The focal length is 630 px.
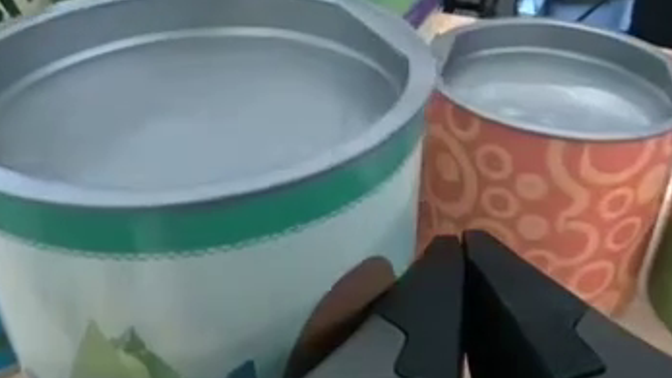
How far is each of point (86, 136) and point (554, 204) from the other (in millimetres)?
90

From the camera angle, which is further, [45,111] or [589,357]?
[45,111]

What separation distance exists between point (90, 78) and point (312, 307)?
0.180 ft

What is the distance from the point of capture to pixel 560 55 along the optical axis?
0.157 meters

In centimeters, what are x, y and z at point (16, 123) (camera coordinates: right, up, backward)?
(-4.6, 1.0, -9.6)

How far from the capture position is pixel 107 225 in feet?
0.225

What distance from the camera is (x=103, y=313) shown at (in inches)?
3.01

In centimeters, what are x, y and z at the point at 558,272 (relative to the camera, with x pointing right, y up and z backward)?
(5.1, -1.9, -14.0)

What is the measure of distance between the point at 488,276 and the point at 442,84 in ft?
0.207

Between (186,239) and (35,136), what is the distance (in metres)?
0.040

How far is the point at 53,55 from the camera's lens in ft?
0.340

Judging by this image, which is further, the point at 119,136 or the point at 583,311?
the point at 119,136

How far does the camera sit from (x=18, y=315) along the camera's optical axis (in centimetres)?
8.4

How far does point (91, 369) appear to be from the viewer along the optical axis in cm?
8.3

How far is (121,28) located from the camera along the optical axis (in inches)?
4.29

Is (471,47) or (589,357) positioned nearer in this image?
(589,357)

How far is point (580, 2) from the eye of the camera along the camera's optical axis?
2.521 metres

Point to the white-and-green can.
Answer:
(190, 163)
